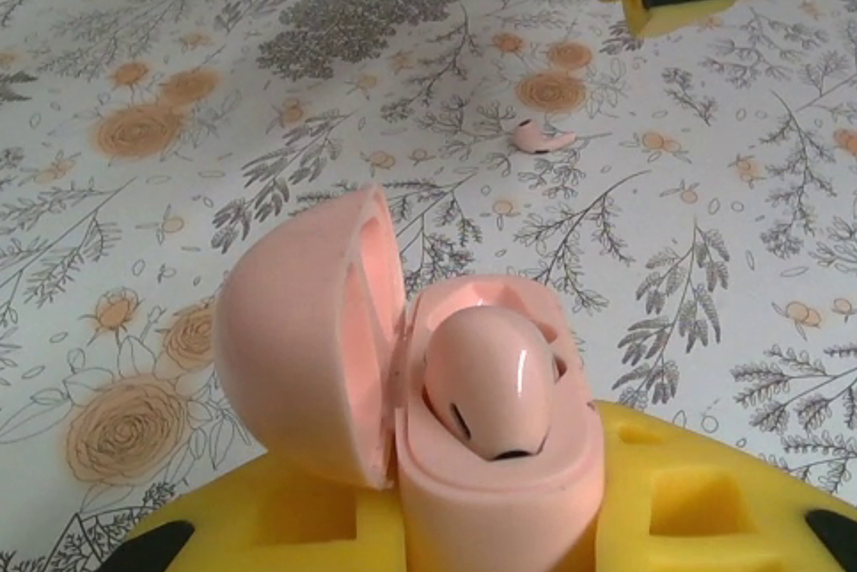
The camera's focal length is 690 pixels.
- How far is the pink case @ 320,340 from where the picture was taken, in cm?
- Somewhere near 5.7cm.
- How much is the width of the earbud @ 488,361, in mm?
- The earbud @ 488,361: about 12mm.
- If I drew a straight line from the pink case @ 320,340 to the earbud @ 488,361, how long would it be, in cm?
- Straight line: 1.6cm.
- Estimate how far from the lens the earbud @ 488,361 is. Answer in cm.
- 6.3cm, roughly.
